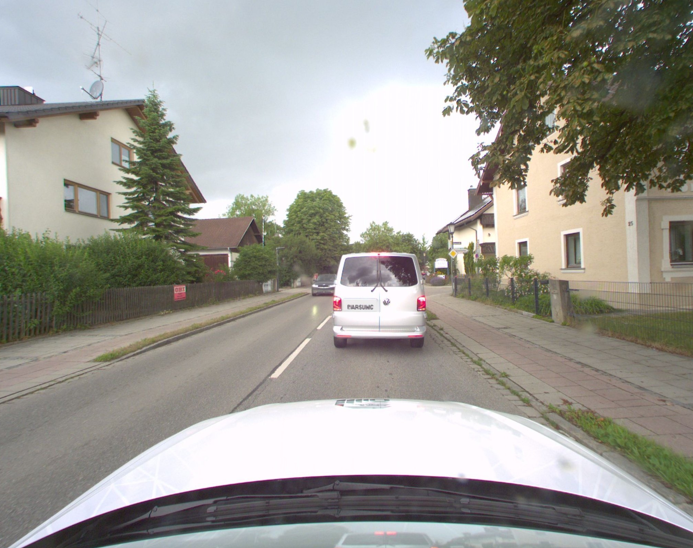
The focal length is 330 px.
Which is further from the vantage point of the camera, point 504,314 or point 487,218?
point 487,218

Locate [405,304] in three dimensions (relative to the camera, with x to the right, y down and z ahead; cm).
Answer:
(112, 56, 622)

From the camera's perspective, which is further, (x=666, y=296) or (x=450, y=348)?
(x=666, y=296)

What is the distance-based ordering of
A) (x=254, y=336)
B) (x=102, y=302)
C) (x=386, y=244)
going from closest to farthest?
(x=254, y=336)
(x=102, y=302)
(x=386, y=244)

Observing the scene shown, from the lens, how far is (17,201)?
1218 cm

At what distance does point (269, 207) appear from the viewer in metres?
47.0

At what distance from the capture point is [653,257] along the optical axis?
989 centimetres

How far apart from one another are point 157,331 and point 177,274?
599 cm

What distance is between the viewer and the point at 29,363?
6.07 m

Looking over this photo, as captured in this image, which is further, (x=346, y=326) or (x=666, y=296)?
(x=666, y=296)

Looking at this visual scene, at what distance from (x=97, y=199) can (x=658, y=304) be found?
22356mm

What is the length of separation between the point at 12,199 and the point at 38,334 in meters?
7.07

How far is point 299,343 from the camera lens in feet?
24.6

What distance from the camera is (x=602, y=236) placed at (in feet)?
36.8

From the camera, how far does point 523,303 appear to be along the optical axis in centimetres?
1077

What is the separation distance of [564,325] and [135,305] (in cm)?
1288

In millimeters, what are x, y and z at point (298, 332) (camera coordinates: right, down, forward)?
(-1265, 1519, 8851)

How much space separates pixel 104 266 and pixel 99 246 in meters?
0.92

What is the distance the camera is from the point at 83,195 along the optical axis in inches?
617

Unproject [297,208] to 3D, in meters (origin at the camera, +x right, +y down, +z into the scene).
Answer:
(-7.13, -9.59, 49.61)

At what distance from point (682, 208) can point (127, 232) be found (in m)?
20.2

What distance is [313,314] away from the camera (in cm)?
1300

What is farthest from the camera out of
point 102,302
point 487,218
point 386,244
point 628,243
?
point 386,244
